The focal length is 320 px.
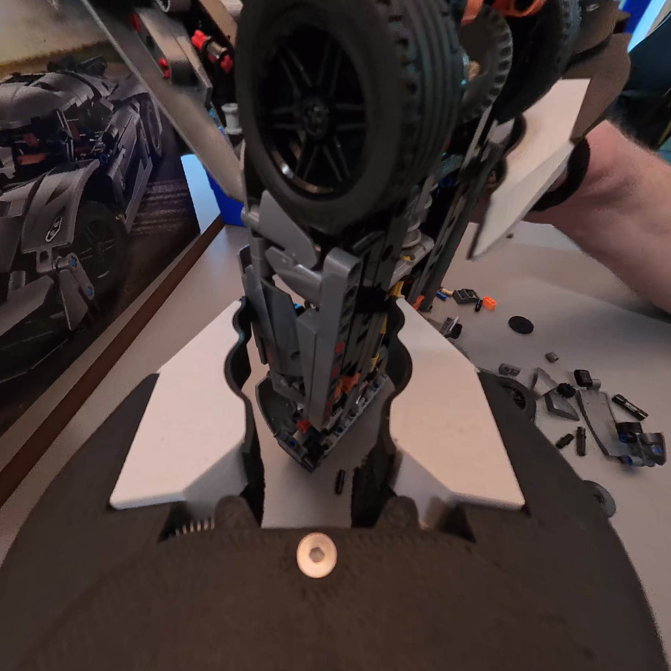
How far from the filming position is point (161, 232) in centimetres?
35.4

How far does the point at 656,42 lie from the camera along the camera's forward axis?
5.141 feet

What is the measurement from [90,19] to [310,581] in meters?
0.37

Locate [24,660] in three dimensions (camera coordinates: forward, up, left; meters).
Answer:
(0.041, -0.043, 0.041)

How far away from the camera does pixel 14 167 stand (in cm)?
20.2

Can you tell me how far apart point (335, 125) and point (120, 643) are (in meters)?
0.09

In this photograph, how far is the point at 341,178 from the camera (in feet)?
0.23

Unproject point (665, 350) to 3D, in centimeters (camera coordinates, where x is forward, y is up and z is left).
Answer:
(34.0, -1.4, -32.9)

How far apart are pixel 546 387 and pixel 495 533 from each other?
0.28 metres

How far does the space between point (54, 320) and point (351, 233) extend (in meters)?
0.29

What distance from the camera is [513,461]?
6.9 cm

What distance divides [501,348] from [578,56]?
22.8 cm

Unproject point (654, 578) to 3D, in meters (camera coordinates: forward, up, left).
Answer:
(0.213, -0.152, -0.198)

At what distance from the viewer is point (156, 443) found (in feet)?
0.23

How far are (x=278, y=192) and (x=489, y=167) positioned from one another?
10.3 cm

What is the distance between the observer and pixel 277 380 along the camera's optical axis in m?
0.16

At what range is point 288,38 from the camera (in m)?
0.06

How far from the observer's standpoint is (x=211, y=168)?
0.10m
